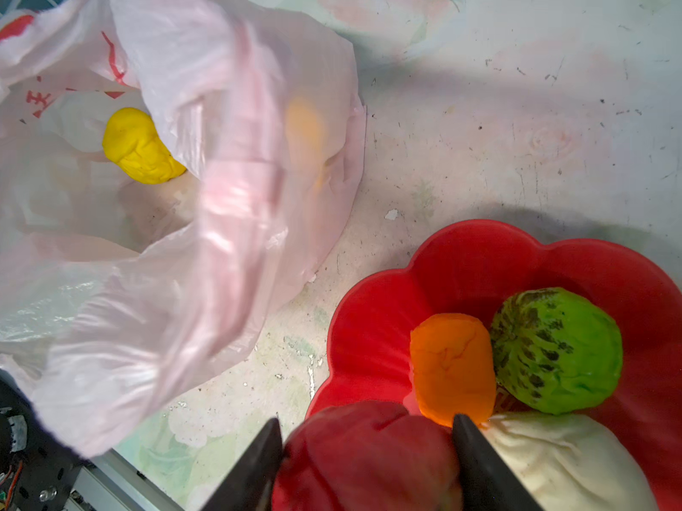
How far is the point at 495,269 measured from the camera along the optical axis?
0.196 meters

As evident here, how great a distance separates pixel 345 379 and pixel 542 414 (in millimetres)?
126

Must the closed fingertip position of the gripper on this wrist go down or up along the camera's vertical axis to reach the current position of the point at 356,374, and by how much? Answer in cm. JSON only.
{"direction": "down", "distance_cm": 2.8}

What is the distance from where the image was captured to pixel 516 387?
6.24 inches

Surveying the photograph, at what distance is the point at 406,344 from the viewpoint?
0.221m

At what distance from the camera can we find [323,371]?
0.252 metres

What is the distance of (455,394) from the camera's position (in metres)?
0.158

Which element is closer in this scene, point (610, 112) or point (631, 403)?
point (631, 403)

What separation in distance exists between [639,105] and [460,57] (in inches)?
5.98

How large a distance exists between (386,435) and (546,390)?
12.5 centimetres

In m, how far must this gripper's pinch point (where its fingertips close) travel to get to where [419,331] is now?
0.103

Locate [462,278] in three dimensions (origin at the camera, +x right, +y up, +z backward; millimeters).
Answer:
(90, -16, -205)

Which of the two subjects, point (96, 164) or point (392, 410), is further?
point (96, 164)

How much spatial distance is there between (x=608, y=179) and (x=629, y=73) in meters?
0.090

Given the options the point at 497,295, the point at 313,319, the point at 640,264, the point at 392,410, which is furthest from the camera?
the point at 313,319

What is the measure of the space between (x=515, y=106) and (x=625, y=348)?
20.0 centimetres

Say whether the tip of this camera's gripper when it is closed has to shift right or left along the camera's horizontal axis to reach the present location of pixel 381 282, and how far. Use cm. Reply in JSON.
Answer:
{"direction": "right", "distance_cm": 2.3}

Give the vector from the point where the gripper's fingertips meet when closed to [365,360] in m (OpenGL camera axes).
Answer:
(0.013, -0.021, -0.122)

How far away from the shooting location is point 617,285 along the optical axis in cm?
16.5

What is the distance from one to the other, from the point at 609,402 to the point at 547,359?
78 millimetres

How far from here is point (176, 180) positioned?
357mm

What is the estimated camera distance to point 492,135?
250 mm

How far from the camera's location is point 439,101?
0.894 ft

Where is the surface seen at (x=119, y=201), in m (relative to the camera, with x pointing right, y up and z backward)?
(-0.270, 0.061, -0.379)

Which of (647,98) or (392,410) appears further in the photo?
(647,98)

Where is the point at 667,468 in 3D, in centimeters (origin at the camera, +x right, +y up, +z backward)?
(19.0, -11.6, -14.6)

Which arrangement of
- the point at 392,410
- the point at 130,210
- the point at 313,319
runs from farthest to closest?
the point at 130,210 > the point at 313,319 > the point at 392,410
